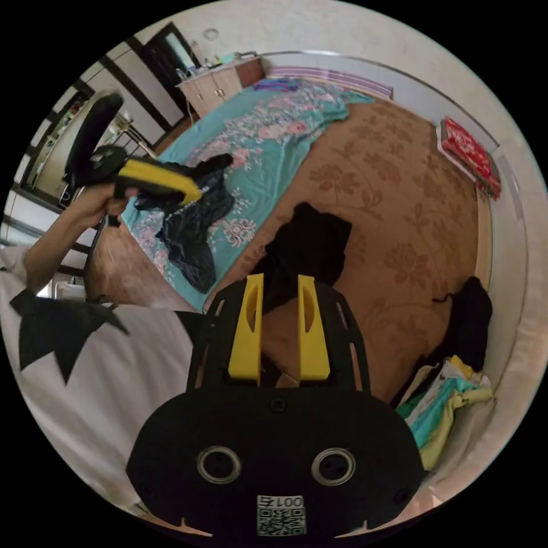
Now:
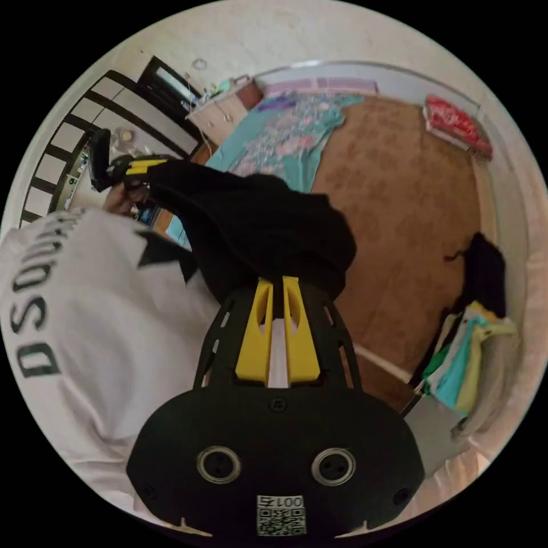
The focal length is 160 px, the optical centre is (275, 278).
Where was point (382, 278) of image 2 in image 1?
[358, 315]
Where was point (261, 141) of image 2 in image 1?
[244, 119]
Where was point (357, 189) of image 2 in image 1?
[347, 195]
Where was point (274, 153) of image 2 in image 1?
[256, 135]
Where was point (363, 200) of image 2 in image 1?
[352, 210]
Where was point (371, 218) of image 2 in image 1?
[359, 236]
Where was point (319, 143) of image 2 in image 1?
[312, 133]
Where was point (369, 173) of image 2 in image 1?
[364, 179]
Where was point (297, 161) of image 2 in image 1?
[280, 147]
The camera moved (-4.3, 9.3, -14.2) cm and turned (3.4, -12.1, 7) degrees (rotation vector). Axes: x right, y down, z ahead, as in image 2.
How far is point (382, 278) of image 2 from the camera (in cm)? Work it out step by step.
Same point in image 1: (358, 315)
Lens distortion: too large to triangulate
Depth by eye ≈ 49.9 cm
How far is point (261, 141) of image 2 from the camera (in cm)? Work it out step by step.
Same point in image 1: (244, 119)
Lens distortion: too large to triangulate
Depth by eye ≈ 90.6 cm
